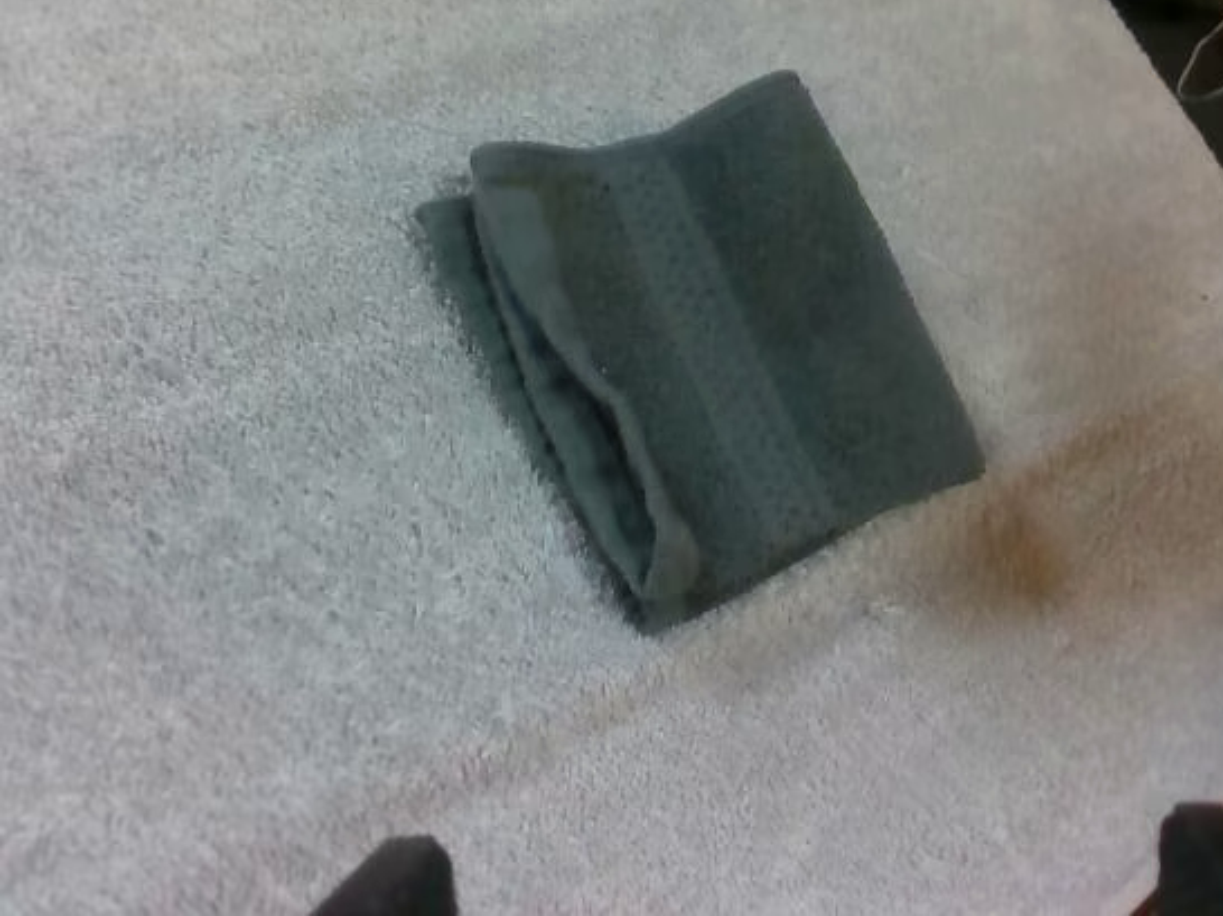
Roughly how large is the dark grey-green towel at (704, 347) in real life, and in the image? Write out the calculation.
Real span ≈ 15.5 cm
Edges: (607, 147), (806, 554)
Apparent span = √((806 - 607)² + (554 - 147)²) = 453 px
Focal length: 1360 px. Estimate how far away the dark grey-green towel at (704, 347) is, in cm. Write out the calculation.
Distance from the camera = focal length × real span / apparent span = 1360 × 15.5 / 453 = 46.5 cm
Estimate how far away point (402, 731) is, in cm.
36.0
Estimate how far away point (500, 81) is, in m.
0.465
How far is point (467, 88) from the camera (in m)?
0.456
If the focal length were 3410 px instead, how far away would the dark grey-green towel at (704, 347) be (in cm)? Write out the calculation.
Distance from the camera = focal length × real span / apparent span = 3410 × 15.5 / 453 = 116.7 cm
